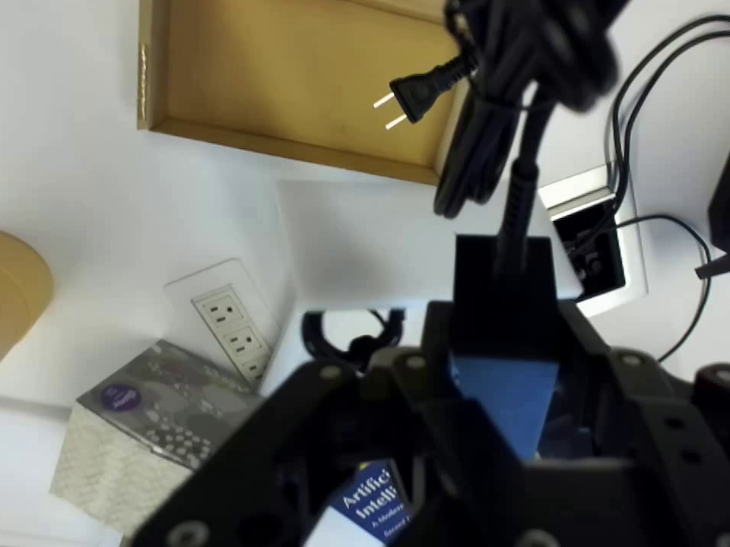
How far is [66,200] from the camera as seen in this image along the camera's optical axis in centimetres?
46.7

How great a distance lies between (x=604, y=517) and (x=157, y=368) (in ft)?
1.51

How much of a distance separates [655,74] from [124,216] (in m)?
0.45

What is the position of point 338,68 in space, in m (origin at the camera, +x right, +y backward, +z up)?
(-0.020, -0.428, 0.156)

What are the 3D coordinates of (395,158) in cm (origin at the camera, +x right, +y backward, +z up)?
(2.5, -46.2, 9.6)

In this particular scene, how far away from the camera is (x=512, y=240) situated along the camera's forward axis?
143 mm

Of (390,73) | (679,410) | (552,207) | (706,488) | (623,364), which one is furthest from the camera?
(552,207)

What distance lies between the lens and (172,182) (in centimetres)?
46.4

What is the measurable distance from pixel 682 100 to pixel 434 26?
226 mm

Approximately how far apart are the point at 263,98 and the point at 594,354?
0.36 meters

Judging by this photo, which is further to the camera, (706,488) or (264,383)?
(264,383)

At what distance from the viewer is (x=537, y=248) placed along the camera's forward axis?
0.514 ft

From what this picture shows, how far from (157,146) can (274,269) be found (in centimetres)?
13.7

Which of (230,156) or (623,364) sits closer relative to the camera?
(623,364)

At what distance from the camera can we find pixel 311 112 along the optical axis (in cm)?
44.2

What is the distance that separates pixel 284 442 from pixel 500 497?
1.58 inches

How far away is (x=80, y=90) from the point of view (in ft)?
1.41

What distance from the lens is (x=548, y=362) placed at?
13.9cm

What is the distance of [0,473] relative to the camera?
58.7 cm

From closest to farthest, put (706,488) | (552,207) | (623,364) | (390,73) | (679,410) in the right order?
(706,488) < (679,410) < (623,364) < (390,73) < (552,207)

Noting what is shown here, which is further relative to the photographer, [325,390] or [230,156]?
[230,156]

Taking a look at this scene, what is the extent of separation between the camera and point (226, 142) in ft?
1.42

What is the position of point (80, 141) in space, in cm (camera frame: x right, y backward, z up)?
(-22.0, -44.7, 10.3)
